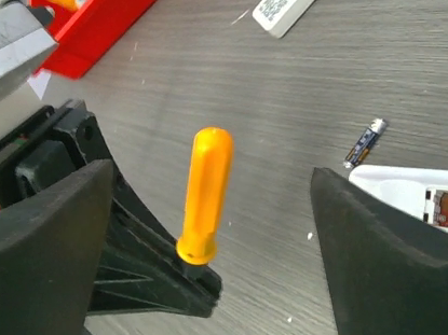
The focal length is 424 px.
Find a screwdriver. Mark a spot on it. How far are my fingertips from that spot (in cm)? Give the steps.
Where the fingertips would meet: pixel (210, 171), depth: about 14.9 cm
Screwdriver: pixel (204, 195), depth: about 17.7 cm
Ahead = object depth - fingertip depth = 17.7 - 14.9 = 2.8 cm
Right of the fingertips: about -0.3 cm
Down from the fingertips: about 1.4 cm
Total distance = sqrt(ahead^2 + right^2 + down^2) = sqrt(2.8^2 + (-0.3)^2 + 1.4^2) = 3.1 cm
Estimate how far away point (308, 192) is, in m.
0.329
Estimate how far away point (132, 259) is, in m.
0.206
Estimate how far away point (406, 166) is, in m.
0.284
